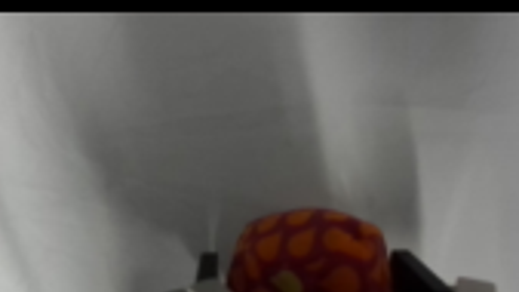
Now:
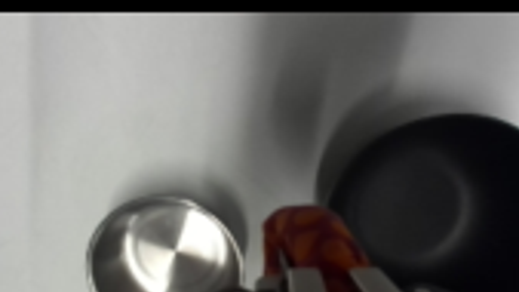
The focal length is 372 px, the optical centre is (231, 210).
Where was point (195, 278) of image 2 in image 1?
out of view
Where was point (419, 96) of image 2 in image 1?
out of view
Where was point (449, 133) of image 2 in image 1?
out of view
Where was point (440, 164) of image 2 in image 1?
out of view
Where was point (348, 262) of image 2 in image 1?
on the gripper
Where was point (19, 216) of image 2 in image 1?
out of view
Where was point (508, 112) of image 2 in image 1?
out of view
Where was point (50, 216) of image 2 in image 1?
out of view
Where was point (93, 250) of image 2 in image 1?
out of view
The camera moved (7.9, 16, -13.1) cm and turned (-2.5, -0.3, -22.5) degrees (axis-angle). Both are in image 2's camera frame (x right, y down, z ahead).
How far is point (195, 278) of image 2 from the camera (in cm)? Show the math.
In image 1: out of view, so can't triangulate
Depth by eye ~ 35.7 cm
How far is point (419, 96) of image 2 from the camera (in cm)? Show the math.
In image 1: out of view, so can't triangulate
Depth by eye ~ 30.8 cm
